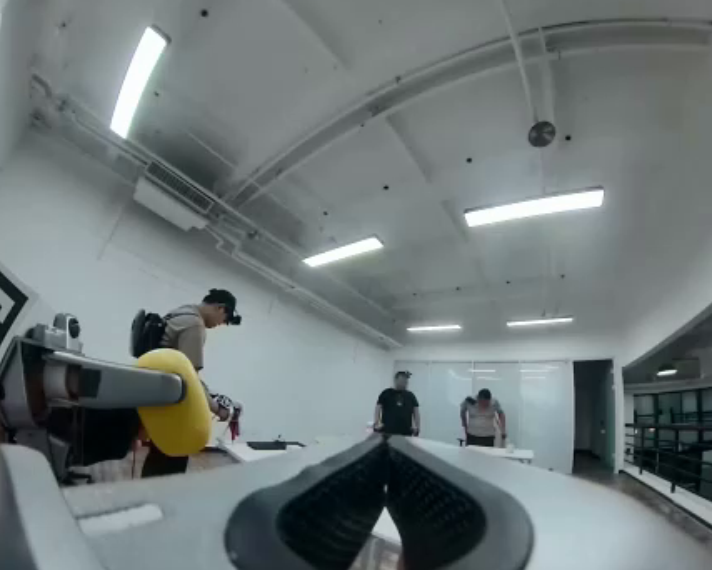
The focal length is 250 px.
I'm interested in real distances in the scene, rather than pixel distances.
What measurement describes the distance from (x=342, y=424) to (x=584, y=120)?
597.7 cm

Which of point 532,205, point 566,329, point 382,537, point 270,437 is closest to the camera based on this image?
point 382,537

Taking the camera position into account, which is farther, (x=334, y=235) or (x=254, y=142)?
(x=334, y=235)

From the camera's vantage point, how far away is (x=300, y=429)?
4.054m

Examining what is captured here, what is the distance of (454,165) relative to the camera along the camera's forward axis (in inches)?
98.82

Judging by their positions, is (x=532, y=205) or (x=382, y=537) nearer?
(x=382, y=537)

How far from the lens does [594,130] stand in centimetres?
157.2

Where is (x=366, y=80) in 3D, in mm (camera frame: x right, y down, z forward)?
(34, -1619, 1742)

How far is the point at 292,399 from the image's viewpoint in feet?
13.448

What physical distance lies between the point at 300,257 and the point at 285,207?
0.881 m

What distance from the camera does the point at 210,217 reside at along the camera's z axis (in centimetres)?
303.0

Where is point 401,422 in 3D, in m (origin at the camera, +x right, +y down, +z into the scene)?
(0.568, 1.821, 2.990)

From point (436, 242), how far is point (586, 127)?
8.263ft

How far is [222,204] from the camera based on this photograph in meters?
2.757

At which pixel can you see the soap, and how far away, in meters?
[185, 405], 0.172 meters

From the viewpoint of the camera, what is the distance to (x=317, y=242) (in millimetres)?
4383

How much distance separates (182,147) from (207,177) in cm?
50.3

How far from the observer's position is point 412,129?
2243 mm
